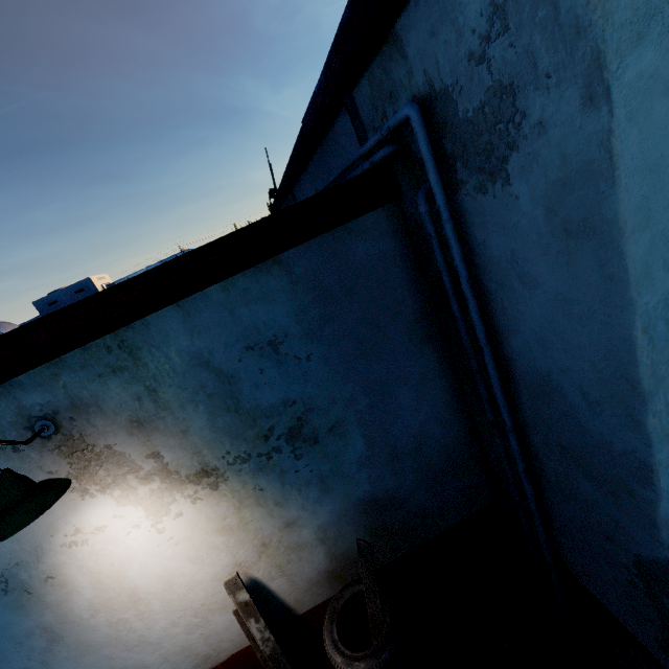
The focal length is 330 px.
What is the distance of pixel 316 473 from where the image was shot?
9.62 ft

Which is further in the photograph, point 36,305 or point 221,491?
point 36,305

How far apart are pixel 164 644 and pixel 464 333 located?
12.3ft

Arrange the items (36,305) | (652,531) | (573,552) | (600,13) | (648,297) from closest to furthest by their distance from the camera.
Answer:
1. (600,13)
2. (648,297)
3. (652,531)
4. (573,552)
5. (36,305)

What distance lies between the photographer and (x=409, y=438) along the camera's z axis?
306cm

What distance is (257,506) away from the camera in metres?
2.88

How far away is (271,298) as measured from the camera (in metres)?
2.48

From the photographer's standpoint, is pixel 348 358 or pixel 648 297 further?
pixel 348 358

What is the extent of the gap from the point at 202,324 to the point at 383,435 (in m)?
1.79

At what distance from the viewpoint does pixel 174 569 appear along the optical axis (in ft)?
9.34

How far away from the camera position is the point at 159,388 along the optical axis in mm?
2459

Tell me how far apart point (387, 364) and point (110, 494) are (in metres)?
2.39

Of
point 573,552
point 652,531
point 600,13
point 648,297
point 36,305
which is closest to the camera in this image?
point 600,13

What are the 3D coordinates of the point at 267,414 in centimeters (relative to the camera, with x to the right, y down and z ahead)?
(-54, 64, 270)

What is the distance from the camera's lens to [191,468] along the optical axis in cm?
267

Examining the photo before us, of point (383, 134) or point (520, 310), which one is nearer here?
point (520, 310)

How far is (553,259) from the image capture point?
145cm

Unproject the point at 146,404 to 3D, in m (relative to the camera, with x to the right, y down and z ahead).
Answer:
(-1.38, 0.51, 2.47)

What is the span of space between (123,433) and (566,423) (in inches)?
116

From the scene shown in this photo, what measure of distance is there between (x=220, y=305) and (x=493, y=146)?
6.23ft

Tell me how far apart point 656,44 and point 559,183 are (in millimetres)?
408

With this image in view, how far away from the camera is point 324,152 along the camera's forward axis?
361 centimetres

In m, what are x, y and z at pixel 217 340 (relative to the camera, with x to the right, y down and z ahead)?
(-0.86, 0.04, 2.47)
